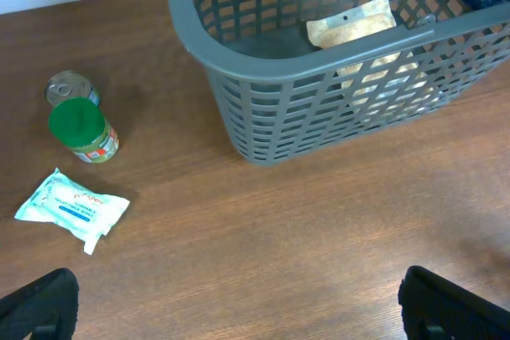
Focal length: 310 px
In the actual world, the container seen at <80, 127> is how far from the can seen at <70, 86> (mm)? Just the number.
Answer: 125
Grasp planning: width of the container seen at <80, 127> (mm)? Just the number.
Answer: 62
